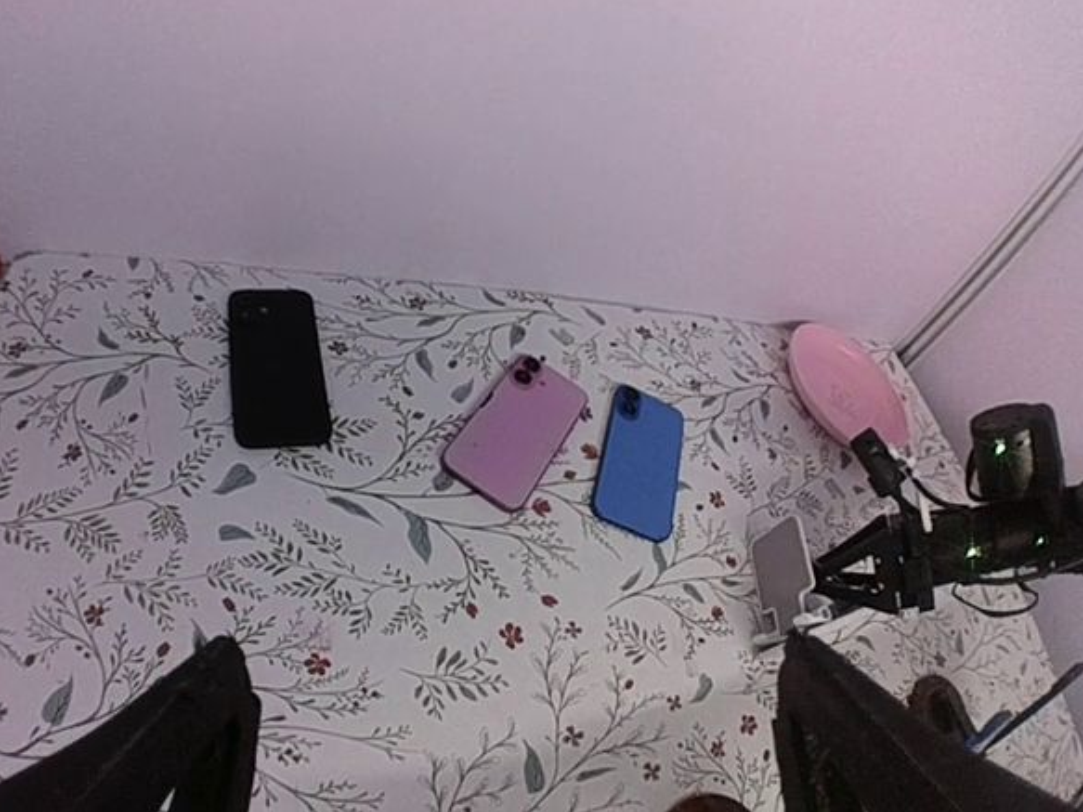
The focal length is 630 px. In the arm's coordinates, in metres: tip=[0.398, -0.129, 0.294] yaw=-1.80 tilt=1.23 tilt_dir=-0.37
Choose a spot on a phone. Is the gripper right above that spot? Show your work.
Phone: pixel (515, 432)
Where the gripper would land: (329, 781)
Error right in the image ≈ 0.107 m
Error up in the image ≈ 0.269 m
Image right, in the arm's axes = (cos(yaw), sin(yaw)) = (cos(-1.80), sin(-1.80)) = (-0.227, -0.974)
Image up, in the arm's axes = (-sin(yaw), cos(yaw)) = (0.974, -0.227)
Move = error right · image right + error up · image up = 0.107 · (-0.227, -0.974) + 0.269 · (0.974, -0.227) = (0.238, -0.165) m
Target = tip + move = (0.398, -0.129) + (0.238, -0.165) = (0.636, -0.294) m
Distance to move = √(0.238² + (-0.165)²) = 0.290 m
Lined up (within 0.02 m)? 0.290 ≥ 0.02, so no
